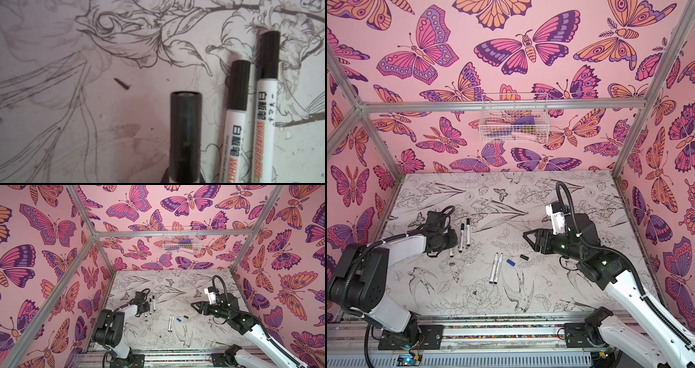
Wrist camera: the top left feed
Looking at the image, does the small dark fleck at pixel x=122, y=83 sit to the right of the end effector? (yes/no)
No
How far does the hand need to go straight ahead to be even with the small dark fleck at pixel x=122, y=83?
2.3 centimeters
